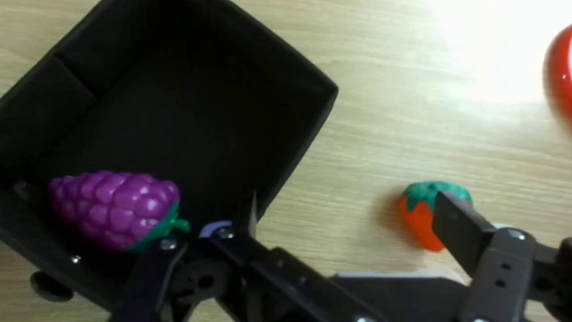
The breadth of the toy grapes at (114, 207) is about 45 millimetres.
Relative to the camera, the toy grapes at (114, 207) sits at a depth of 177 millimetres.
